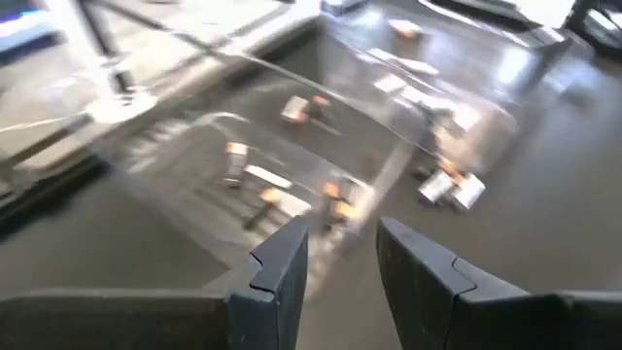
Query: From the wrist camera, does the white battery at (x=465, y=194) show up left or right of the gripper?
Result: right
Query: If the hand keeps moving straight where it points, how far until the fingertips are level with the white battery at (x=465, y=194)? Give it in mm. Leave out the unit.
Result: 197
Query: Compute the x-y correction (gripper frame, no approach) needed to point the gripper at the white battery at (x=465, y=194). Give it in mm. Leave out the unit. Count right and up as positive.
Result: [142, -70]
